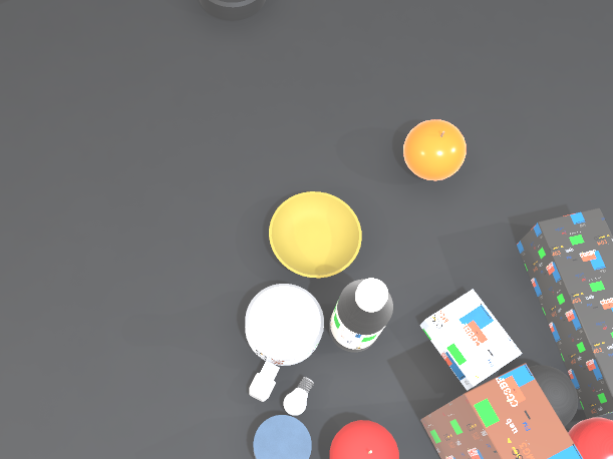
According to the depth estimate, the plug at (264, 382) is 30.5 inches from the camera.
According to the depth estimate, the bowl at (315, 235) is 33.7 inches from the camera.
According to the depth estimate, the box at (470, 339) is 31.5 inches from the camera.
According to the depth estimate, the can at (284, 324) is 30.7 inches from the camera.
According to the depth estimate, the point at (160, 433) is 30.0 inches from the camera.
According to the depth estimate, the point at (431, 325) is 31.6 inches from the camera.
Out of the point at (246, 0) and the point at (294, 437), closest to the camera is the point at (294, 437).
